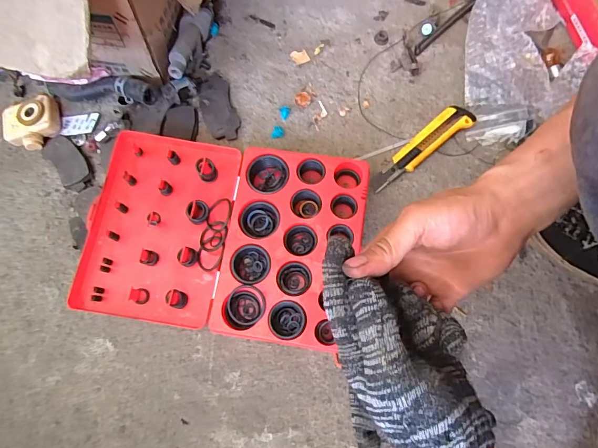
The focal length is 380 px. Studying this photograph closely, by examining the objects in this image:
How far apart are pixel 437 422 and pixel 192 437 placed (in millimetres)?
336

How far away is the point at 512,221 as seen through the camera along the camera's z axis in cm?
27.3

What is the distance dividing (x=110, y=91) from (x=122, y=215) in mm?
194

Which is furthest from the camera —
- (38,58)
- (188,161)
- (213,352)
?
(188,161)

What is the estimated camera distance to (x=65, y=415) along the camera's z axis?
18.06 inches

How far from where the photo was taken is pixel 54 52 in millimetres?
372

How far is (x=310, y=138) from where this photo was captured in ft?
1.753

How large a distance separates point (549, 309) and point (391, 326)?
0.318 m

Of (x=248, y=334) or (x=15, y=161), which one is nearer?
(x=248, y=334)

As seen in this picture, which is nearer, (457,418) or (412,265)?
(457,418)

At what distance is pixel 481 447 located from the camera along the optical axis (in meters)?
0.227

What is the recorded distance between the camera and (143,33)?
18.39 inches

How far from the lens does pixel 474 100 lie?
521mm

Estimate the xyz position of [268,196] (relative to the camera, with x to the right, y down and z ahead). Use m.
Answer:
(-0.037, -0.033, 0.470)

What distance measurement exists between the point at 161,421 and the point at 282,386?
15.0 centimetres

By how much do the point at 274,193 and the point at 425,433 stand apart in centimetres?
31.4

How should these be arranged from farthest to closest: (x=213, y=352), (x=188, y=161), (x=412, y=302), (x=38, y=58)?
1. (x=188, y=161)
2. (x=213, y=352)
3. (x=38, y=58)
4. (x=412, y=302)

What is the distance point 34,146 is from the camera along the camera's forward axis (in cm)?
53.7

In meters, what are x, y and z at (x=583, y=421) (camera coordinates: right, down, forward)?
(0.308, 0.214, 0.414)

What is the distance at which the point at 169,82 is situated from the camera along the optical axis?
0.540m

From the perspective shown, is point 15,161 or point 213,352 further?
point 15,161

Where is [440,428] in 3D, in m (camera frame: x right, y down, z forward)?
(0.080, 0.116, 0.217)

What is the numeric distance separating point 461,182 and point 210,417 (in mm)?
433
